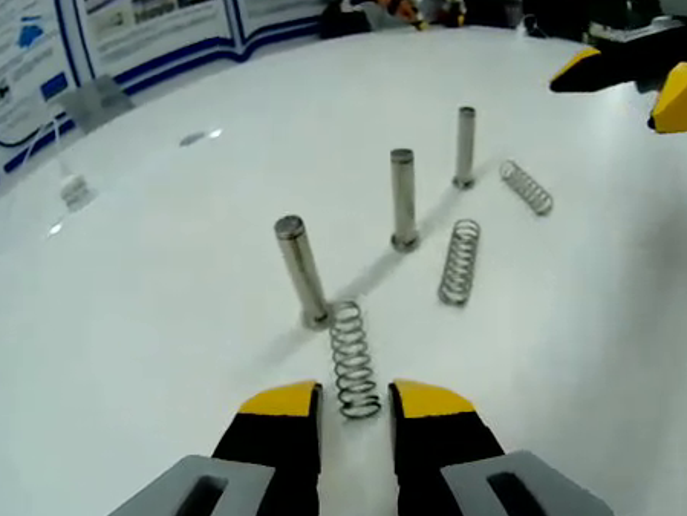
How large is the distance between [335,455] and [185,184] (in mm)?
275

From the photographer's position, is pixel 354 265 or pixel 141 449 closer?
pixel 141 449

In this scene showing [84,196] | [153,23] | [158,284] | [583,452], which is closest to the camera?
[583,452]

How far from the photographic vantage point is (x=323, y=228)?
0.677ft

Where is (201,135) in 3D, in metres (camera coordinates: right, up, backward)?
(-0.194, 0.162, -0.387)

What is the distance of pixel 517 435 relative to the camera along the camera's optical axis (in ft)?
0.328

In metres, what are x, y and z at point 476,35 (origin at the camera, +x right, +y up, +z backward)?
(0.486, 0.795, -0.901)

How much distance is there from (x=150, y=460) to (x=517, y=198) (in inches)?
10.49

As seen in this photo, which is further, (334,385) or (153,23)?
(153,23)

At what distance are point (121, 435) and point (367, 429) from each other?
0.120 metres

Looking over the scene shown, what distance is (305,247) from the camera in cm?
12.3

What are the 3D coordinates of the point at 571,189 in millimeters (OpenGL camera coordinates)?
(176, 49, -201)

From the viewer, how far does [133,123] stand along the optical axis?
57.2 cm

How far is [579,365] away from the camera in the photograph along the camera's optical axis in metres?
0.112

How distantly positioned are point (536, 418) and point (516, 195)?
15.7cm

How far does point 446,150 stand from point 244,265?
19.3 cm

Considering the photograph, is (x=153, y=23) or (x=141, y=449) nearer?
(x=141, y=449)

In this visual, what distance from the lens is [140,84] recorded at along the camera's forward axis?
1.502m

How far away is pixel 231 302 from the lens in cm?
17.2

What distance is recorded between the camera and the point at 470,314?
146 millimetres

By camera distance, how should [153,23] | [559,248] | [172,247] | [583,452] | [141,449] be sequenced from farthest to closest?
[153,23]
[172,247]
[559,248]
[141,449]
[583,452]

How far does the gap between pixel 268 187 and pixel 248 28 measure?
2205 mm

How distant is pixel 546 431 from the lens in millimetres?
97
